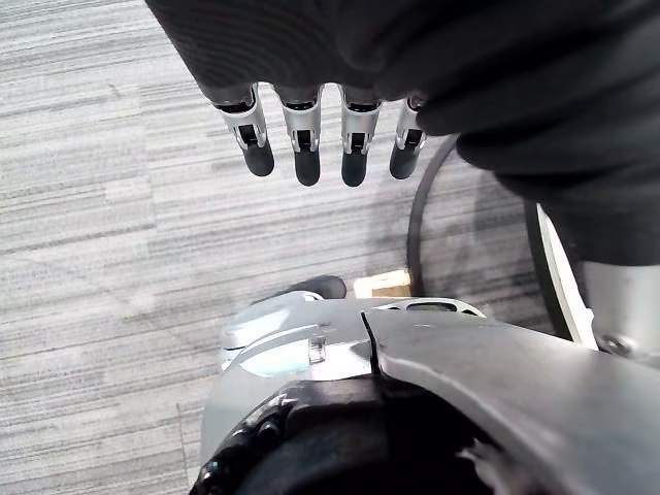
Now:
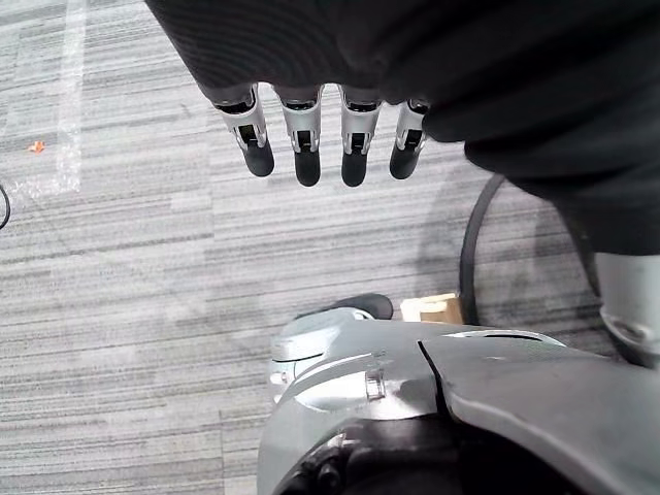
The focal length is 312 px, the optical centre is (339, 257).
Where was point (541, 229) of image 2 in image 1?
[481, 204]
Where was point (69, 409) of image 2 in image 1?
[15, 418]
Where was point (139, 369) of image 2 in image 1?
[87, 370]
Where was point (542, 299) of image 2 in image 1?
[482, 270]
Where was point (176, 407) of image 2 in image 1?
[131, 405]
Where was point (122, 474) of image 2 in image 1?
[79, 477]
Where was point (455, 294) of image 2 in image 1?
[403, 270]
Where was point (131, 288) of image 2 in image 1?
[69, 286]
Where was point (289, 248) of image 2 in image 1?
[238, 235]
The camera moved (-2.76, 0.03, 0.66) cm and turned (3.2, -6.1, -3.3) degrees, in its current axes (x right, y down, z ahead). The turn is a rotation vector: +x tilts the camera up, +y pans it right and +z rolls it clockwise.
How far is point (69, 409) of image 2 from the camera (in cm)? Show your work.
Match in image 1: (15, 418)
Lens distortion: small
With the camera's turn undone = (15, 418) rotated by (-3.2, 6.1, 3.3) degrees = (62, 407)
Parallax in x = 62 - 69 = -7 px, too small to triangulate
Depth ≈ 57.0 cm
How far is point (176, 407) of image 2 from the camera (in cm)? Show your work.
Match in image 1: (131, 405)
Lens distortion: small
With the camera's turn undone = (131, 405) rotated by (-3.2, 6.1, 3.3) degrees = (163, 406)
Parallax in x = 163 - 176 = -13 px
Pixels from centre = 163 - 339 = -176 px
Depth = (focal length × move right - pixels from centre × move ahead) / parallax = (312 × (-2.76) - (-176) × 0.66) / (-13) = (-861.12 - (-116.16)) / (-13) = -744.96 / (-13) = 57.3 cm
